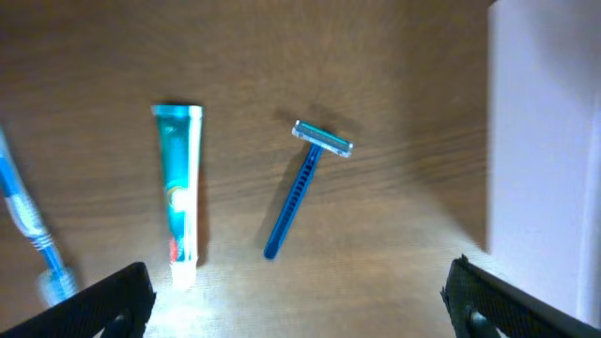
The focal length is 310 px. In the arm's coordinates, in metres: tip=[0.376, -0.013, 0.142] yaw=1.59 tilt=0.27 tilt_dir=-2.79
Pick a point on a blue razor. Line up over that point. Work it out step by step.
Blue razor: at (326, 141)
Where the gripper would land: (317, 175)
Error right in the picture ≈ 0.007 m
Error up in the picture ≈ 0.030 m
Picture right, in the arm's axes = (cos(yaw), sin(yaw)) = (cos(1.59), sin(1.59)) = (-0.019, 1.000)
Picture up, in the arm's axes = (-sin(yaw), cos(yaw)) = (-1.000, -0.019)
Move = error right × picture right + error up × picture up = 0.007 × (-0.019, 1.000) + 0.030 × (-1.000, -0.019) = (-0.030, 0.006) m
Goal = tip + move = (0.376, -0.013) + (-0.030, 0.006) = (0.346, -0.007) m
Distance to move = √((-0.030)² + 0.006²) = 0.031 m
Lined up before moving (within 0.02 m)? 0.031 ≥ 0.02, so no
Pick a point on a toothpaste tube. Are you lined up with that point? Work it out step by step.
Toothpaste tube: at (178, 116)
Where the gripper would land: (317, 175)
Error right in the picture ≈ -0.105 m
Error up in the picture ≈ 0.045 m
Picture right, in the arm's axes = (cos(yaw), sin(yaw)) = (cos(1.59), sin(1.59)) = (-0.019, 1.000)
Picture up, in the arm's axes = (-sin(yaw), cos(yaw)) = (-1.000, -0.019)
Move = error right × picture right + error up × picture up = -0.105 × (-0.019, 1.000) + 0.045 × (-1.000, -0.019) = (-0.043, -0.106) m
Goal = tip + move = (0.376, -0.013) + (-0.043, -0.106) = (0.333, -0.119) m
Distance to move = √((-0.043)² + (-0.106)²) = 0.114 m
Lined up (within 0.02 m)? 0.114 ≥ 0.02, so no
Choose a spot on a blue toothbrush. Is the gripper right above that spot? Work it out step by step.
Blue toothbrush: at (57, 285)
Where the gripper would land: (317, 175)
Error right in the picture ≈ -0.227 m
Error up in the picture ≈ -0.104 m
Picture right, in the arm's axes = (cos(yaw), sin(yaw)) = (cos(1.59), sin(1.59)) = (-0.019, 1.000)
Picture up, in the arm's axes = (-sin(yaw), cos(yaw)) = (-1.000, -0.019)
Move = error right × picture right + error up × picture up = -0.227 × (-0.019, 1.000) + (-0.104) × (-1.000, -0.019) = (0.108, -0.225) m
Goal = tip + move = (0.376, -0.013) + (0.108, -0.225) = (0.484, -0.238) m
Distance to move = √(0.108² + (-0.225)²) = 0.250 m
Lined up (within 0.02 m)? 0.250 ≥ 0.02, so no
